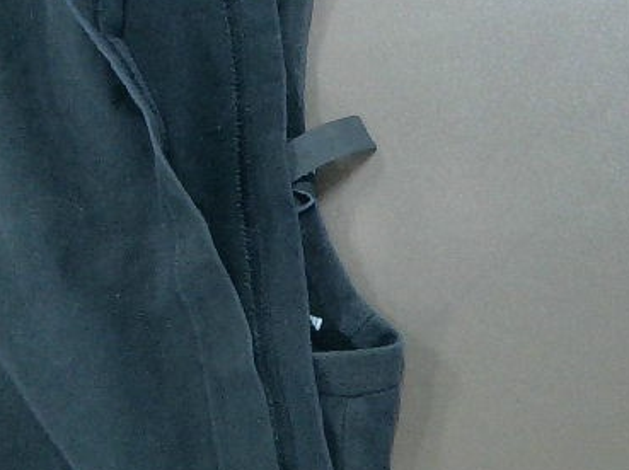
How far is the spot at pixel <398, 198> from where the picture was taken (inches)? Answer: 11.7
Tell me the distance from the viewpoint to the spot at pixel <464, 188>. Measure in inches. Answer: 11.5
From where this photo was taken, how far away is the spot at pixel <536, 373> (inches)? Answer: 10.6
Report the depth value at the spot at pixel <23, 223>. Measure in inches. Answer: 12.7
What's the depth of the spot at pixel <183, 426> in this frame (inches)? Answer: 11.7
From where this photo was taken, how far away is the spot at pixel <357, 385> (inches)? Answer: 10.7
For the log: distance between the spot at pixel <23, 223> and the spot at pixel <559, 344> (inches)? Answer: 8.4
